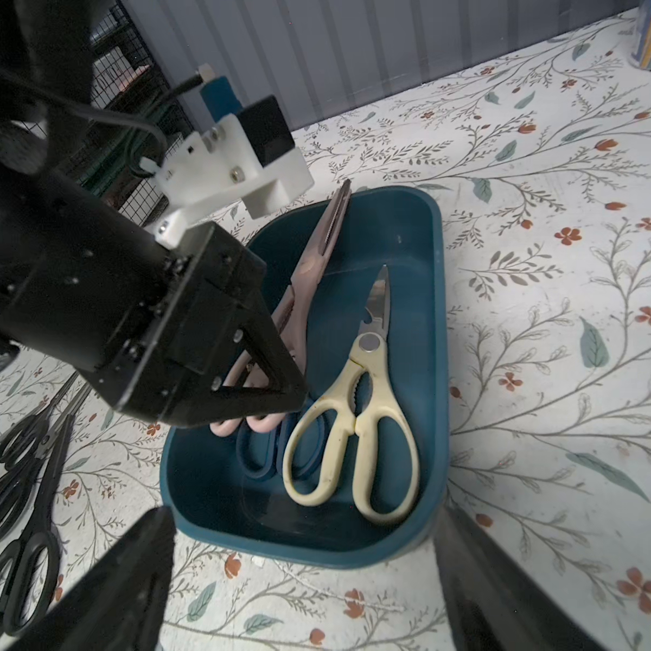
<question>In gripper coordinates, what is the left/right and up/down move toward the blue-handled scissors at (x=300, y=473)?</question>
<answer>left 0.7 cm / down 10.4 cm</answer>
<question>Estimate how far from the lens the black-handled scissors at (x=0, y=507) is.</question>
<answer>34.2 cm</answer>
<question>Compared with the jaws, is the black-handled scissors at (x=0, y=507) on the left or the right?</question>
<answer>left</answer>
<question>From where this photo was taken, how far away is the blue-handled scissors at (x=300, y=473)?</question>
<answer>24.0 cm</answer>
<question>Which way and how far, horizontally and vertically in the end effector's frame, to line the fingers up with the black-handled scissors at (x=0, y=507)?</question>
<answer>left 29.0 cm / down 21.2 cm</answer>
